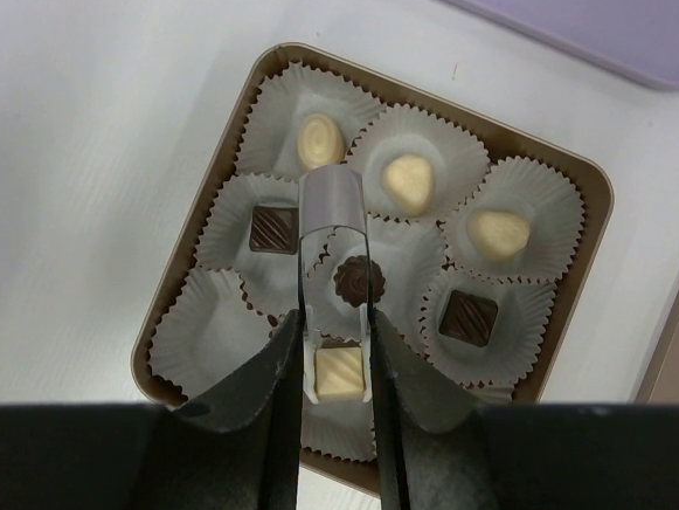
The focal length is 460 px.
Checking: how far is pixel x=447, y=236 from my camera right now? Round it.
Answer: Looks like 24 cm.
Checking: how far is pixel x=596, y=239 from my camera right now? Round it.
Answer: Looks like 21 cm.
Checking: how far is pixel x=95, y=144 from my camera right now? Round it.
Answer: Looks like 28 cm.
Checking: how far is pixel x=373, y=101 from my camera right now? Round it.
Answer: Looks like 24 cm.
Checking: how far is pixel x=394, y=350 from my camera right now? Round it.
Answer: Looks like 11 cm.
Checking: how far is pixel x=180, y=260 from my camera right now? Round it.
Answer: Looks like 23 cm.
